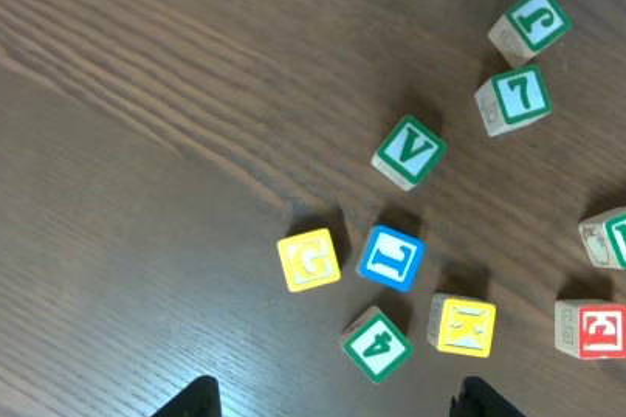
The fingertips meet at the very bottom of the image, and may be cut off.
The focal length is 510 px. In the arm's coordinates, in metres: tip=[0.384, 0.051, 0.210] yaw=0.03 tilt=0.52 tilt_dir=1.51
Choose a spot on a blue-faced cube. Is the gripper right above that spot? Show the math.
Blue-faced cube: pixel (394, 251)
Where the gripper would land: (314, 303)
Gap right in the image ≈ 0.045 m
Gap up in the image ≈ 0.032 m
Image right, in the arm's axes = (cos(yaw), sin(yaw)) = (cos(0.03), sin(0.03)) = (1.000, 0.030)
Image up, in the arm's axes = (-sin(yaw), cos(yaw)) = (-0.030, 1.000)
Move = gap right × image right + gap up × image up = 0.045 × (1.000, 0.030) + 0.032 × (-0.030, 1.000) = (0.044, 0.033) m
Target = tip + move = (0.384, 0.051) + (0.044, 0.033) = (0.428, 0.084) m
Distance to move = √(0.044² + 0.033²) = 0.055 m
Lined up (within 0.02 m)? 0.055 ≥ 0.02, so no
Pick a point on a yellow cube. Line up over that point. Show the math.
Yellow cube: pixel (307, 256)
Where the gripper would land: (314, 303)
Gap right in the image ≈ -0.004 m
Gap up in the image ≈ 0.028 m
Image right, in the arm's axes = (cos(yaw), sin(yaw)) = (cos(0.03), sin(0.03)) = (1.000, 0.030)
Image up, in the arm's axes = (-sin(yaw), cos(yaw)) = (-0.030, 1.000)
Move = gap right × image right + gap up × image up = -0.004 × (1.000, 0.030) + 0.028 × (-0.030, 1.000) = (-0.005, 0.028) m
Target = tip + move = (0.384, 0.051) + (-0.005, 0.028) = (0.379, 0.079) m
Distance to move = √((-0.005)² + 0.028²) = 0.028 m
Lined up already (within 0.02 m)? 0.028 ≥ 0.02, so no
